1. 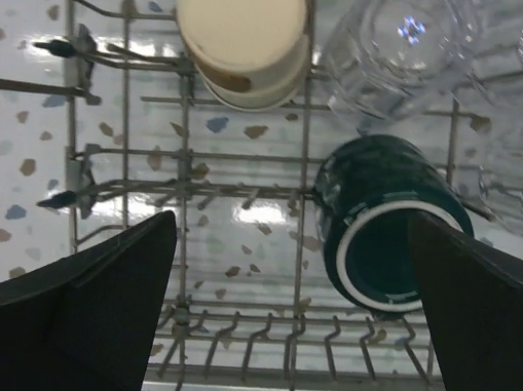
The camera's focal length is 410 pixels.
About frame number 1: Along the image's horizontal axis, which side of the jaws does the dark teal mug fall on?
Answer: right
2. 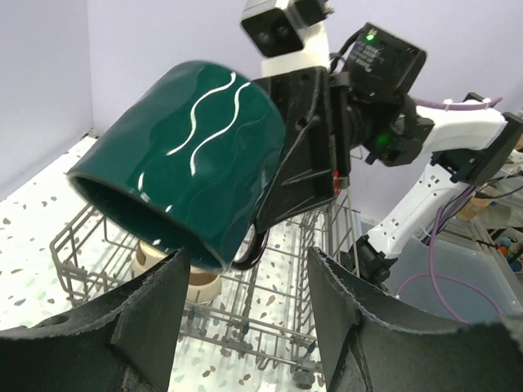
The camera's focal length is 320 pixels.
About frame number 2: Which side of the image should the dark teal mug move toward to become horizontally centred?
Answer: right
